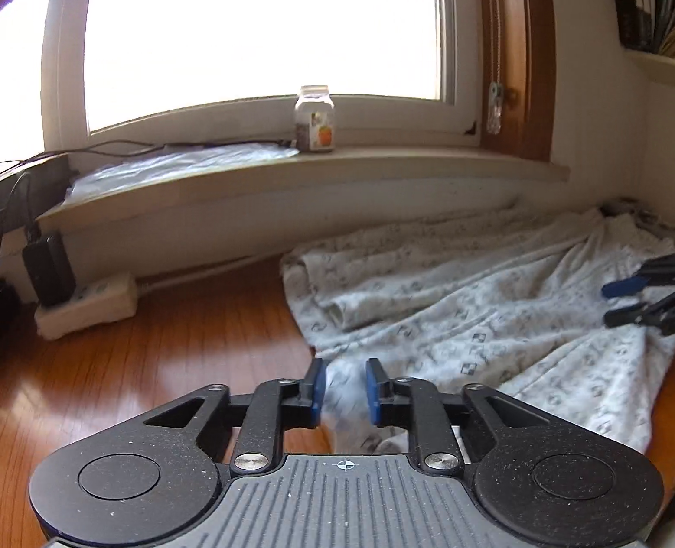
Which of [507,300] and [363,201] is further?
[363,201]

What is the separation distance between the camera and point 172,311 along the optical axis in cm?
27.5

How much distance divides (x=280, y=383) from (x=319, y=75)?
46.9 centimetres

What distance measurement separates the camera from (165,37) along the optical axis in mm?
317

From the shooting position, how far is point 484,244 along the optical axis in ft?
1.231

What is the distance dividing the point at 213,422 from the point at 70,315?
0.915 feet

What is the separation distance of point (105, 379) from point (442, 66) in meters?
0.627

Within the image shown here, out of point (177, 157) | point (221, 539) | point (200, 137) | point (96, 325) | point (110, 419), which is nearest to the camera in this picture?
point (221, 539)

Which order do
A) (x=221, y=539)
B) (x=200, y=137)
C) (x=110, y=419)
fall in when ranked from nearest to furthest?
(x=221, y=539) < (x=110, y=419) < (x=200, y=137)

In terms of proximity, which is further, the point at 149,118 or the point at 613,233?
the point at 613,233

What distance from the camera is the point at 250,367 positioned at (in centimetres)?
21.9

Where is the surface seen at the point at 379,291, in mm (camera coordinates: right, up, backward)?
(35, -15, -267)

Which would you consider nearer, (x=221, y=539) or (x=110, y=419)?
(x=221, y=539)

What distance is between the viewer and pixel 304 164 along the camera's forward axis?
0.315 meters

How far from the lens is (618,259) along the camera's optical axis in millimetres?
352

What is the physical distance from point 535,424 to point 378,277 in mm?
250

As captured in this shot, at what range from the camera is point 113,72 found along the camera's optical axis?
31.0cm

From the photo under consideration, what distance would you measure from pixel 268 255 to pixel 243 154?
11.9 centimetres

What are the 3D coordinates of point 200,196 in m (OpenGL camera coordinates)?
(-0.135, 0.076, -0.291)

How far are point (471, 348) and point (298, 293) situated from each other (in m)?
0.155

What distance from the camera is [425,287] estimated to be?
0.289 m

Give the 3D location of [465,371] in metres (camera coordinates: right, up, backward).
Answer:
(0.085, -0.065, -0.196)

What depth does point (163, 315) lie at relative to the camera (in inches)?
10.65
